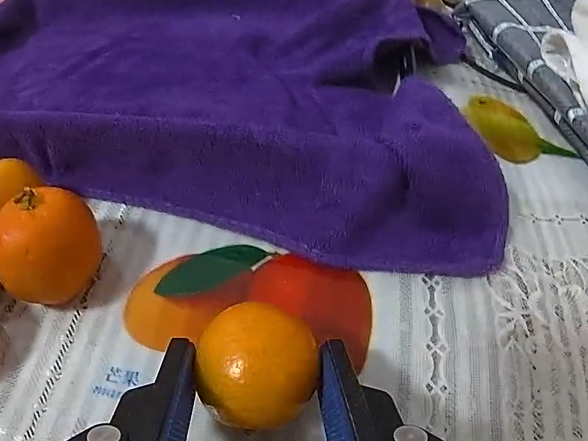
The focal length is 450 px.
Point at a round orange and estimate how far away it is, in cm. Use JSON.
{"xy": [257, 365], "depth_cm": 10.2}
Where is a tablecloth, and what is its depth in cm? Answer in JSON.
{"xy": [538, 398], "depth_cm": 11.8}
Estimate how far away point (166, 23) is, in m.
0.30
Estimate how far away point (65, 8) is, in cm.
32.3
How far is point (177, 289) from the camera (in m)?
0.15
